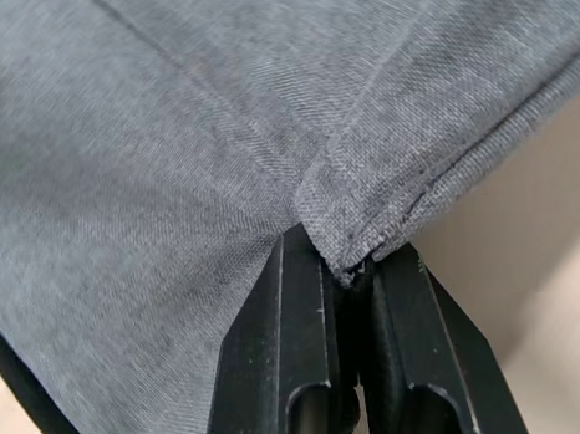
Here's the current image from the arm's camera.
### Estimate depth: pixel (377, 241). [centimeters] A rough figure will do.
Around 7 centimeters.

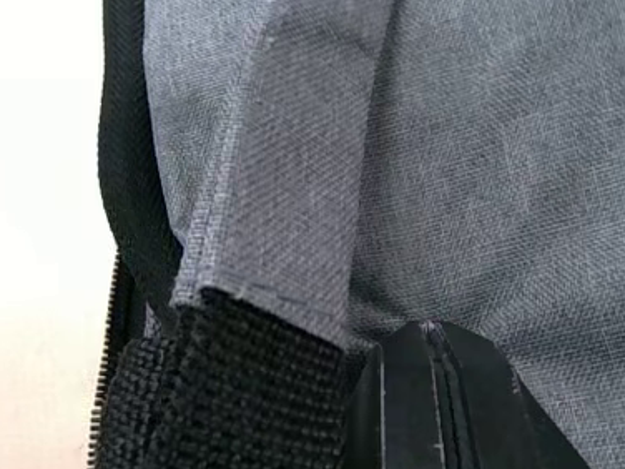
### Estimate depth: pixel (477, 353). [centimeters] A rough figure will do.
Around 8 centimeters.

